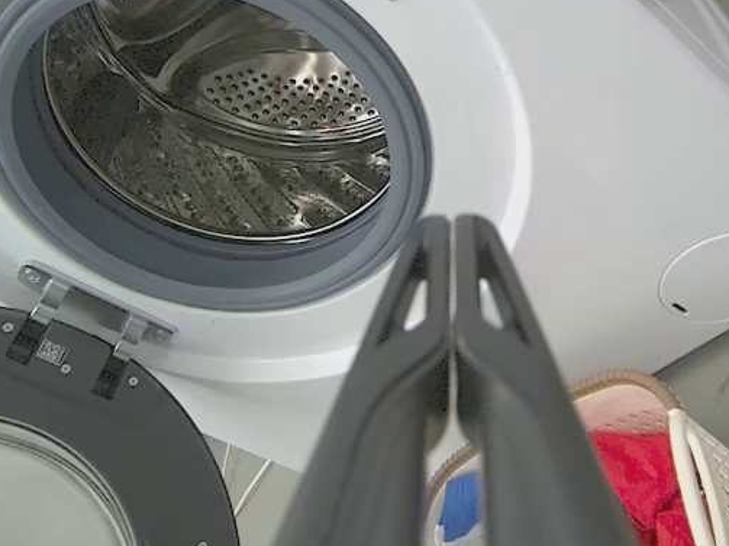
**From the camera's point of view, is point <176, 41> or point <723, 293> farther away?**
Point <176, 41>.

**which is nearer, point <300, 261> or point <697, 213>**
Point <697, 213>.

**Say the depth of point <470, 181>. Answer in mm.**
549 mm.

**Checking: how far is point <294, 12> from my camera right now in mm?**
460 mm.

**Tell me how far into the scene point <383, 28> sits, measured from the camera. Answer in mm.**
467 mm.

